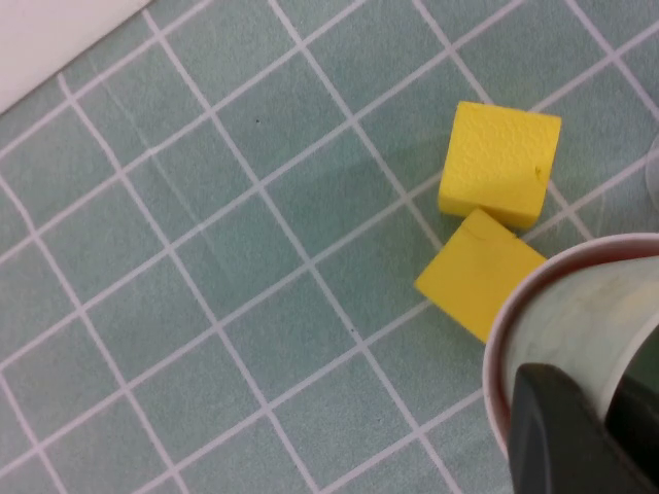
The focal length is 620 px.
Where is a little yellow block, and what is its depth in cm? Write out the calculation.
Location: (501, 148)
Endpoints: (489, 213), (509, 109)
Size in the image = √((509 - 489)² + (213 - 109)²) = 106 px
True size ≈ 3.9 cm
Distance = focal length × true size / size in the image = 620 × 3.9 / 106 = 22.8 cm
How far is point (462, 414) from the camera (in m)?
0.261
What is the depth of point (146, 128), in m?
0.303
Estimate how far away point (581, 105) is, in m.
0.269
